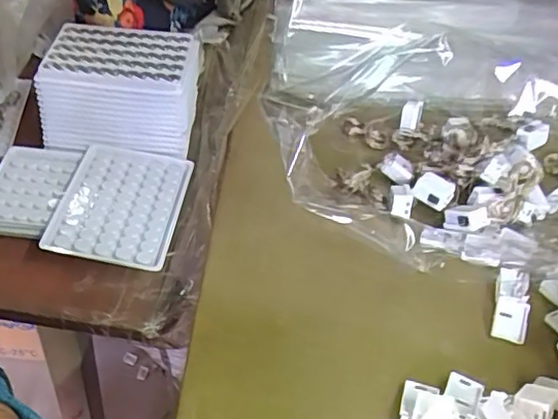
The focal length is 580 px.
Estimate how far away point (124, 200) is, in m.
0.458
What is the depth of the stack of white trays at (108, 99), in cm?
52.2
